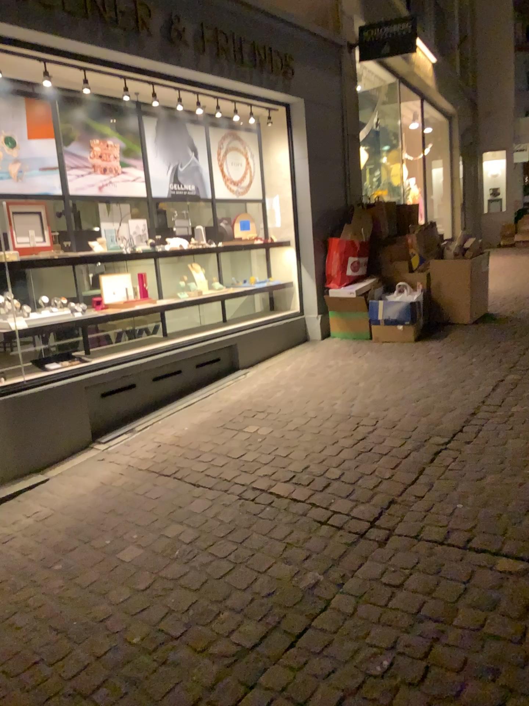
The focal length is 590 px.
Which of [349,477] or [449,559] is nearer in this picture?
[449,559]

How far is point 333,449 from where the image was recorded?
3.27 metres

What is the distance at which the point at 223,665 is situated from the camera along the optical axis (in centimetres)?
185

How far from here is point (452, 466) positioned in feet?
9.45

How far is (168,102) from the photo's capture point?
15.3 feet

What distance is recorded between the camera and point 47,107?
3.89 meters

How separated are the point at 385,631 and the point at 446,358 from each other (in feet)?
9.86

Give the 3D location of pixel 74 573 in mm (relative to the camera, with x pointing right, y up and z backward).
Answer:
(-775, -936, -2406)

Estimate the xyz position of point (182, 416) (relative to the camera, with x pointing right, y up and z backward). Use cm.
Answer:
(-56, -49, -405)

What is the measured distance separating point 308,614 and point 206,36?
3.98 m

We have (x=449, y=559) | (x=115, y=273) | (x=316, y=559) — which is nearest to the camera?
(x=449, y=559)

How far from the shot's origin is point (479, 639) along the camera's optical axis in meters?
1.75

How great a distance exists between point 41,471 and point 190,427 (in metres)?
0.93

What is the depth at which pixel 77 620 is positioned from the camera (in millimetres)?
2133

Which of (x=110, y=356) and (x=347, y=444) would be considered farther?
(x=110, y=356)

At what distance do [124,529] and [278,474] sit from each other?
2.70 ft

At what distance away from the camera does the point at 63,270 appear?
381cm

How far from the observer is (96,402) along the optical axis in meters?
3.91

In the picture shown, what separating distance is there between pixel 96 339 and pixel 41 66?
1.76m

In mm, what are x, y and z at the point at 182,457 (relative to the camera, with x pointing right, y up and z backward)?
(-472, -652, -3400)

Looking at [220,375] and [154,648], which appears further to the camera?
[220,375]

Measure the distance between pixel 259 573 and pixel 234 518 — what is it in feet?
1.45

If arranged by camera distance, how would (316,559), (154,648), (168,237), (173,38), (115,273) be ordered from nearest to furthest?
(154,648) → (316,559) → (173,38) → (115,273) → (168,237)
